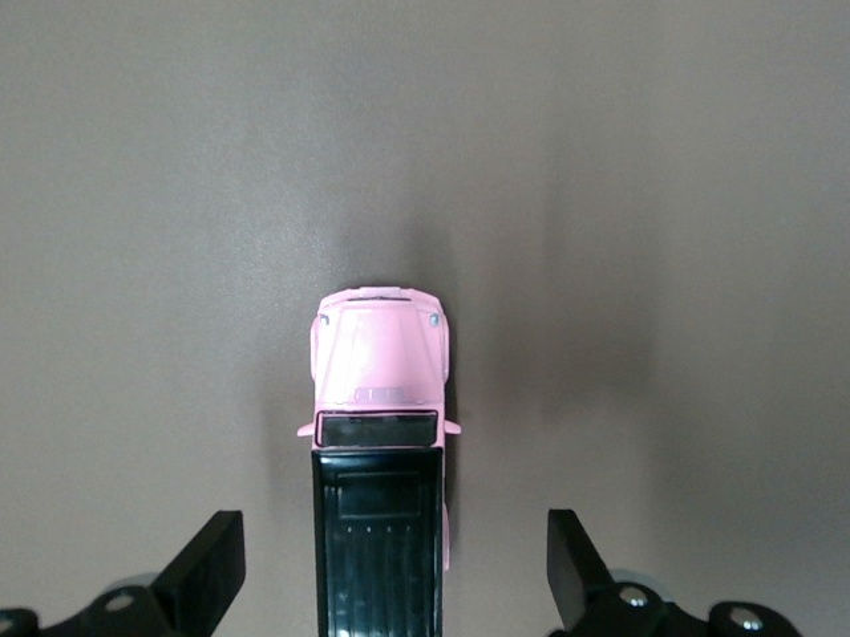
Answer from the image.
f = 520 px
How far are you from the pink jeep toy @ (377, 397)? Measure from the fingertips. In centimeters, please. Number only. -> 4.0
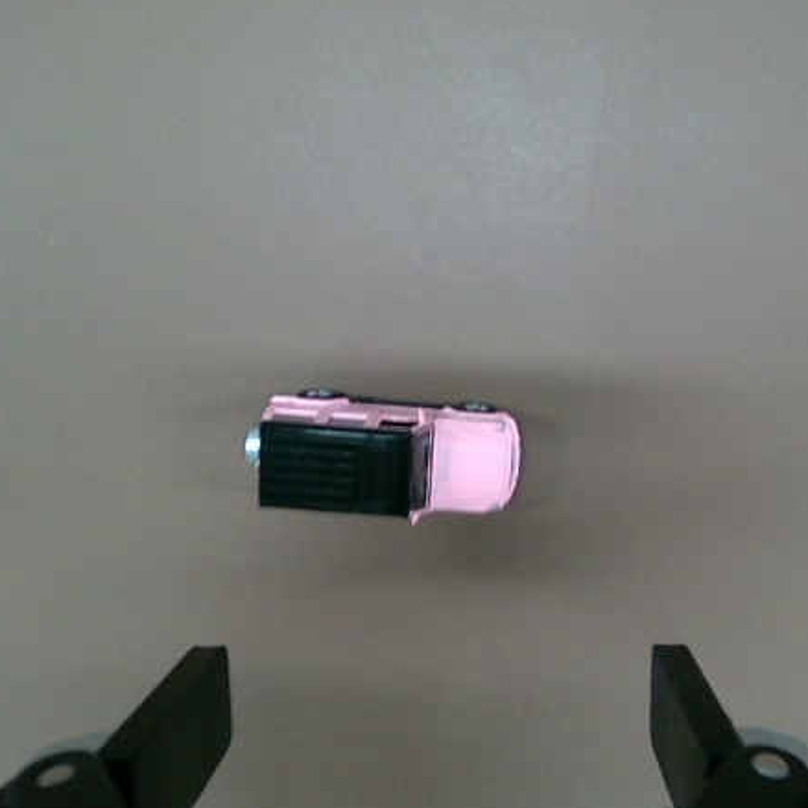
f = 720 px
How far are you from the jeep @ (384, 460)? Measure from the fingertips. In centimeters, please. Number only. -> 17.2
